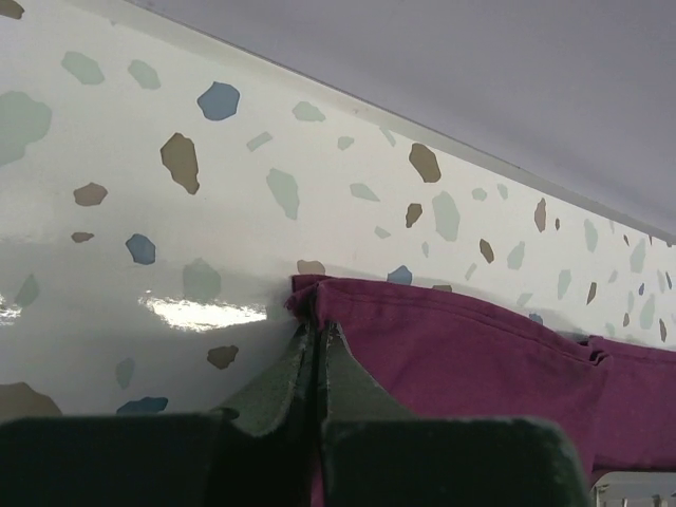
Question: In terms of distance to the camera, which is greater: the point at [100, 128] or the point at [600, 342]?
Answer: The point at [600, 342]

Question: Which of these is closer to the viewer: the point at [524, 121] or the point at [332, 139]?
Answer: The point at [332, 139]

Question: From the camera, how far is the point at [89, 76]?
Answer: 11.9 centimeters

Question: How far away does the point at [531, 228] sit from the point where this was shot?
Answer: 23.4 centimeters

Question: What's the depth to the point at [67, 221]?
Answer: 11.4 centimeters

